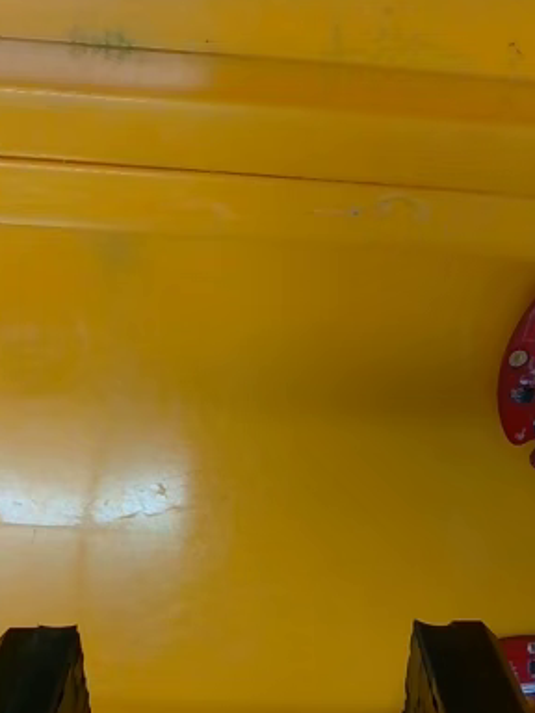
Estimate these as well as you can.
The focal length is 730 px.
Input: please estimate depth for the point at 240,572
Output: 29.3 centimeters
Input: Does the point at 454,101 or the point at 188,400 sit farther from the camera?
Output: the point at 188,400
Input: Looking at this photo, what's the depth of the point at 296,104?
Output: 15.4 centimeters
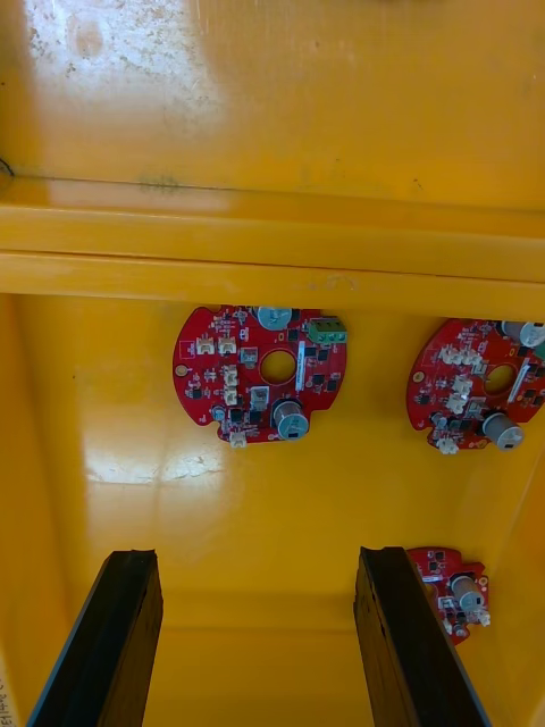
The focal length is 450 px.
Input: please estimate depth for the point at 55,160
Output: 20.2 centimeters
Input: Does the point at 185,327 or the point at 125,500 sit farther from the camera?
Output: the point at 125,500
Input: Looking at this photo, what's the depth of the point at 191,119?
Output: 19.6 centimeters
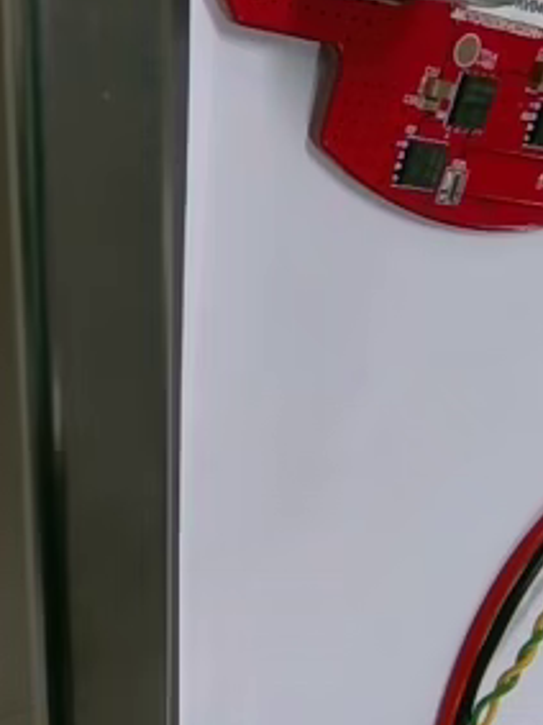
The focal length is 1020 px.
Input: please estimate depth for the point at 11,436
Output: 11.2 centimeters
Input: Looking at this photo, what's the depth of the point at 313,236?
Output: 12.9 centimeters
